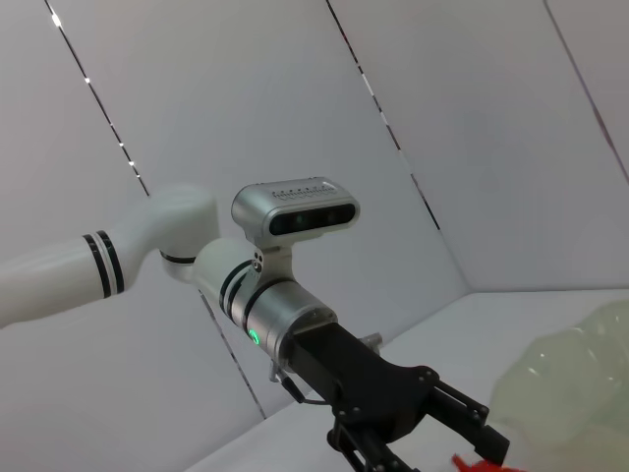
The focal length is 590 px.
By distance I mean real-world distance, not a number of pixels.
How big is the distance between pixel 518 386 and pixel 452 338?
1.125 ft

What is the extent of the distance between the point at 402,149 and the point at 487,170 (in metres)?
0.203

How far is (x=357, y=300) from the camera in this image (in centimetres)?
97.8

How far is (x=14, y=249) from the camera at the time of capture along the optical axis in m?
0.837

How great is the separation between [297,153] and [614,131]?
0.481m

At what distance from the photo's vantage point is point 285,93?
0.960 m

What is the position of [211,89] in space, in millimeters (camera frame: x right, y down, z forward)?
(-170, -229, 927)

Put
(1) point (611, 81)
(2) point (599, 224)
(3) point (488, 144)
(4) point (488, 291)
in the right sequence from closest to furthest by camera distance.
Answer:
(1) point (611, 81) → (2) point (599, 224) → (3) point (488, 144) → (4) point (488, 291)

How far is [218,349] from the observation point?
915 mm

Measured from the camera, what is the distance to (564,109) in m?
0.670

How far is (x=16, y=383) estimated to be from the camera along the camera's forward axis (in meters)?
0.829

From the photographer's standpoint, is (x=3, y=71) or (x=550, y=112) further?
(x=3, y=71)

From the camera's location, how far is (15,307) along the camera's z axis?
0.501m

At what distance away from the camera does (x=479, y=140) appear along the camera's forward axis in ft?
2.698

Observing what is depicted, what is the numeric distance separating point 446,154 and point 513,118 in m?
0.167

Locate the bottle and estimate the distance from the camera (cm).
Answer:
[569,394], 49.7 cm

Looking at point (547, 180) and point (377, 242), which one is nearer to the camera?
point (547, 180)

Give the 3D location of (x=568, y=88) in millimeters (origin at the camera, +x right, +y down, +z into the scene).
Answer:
(268, -162, 651)
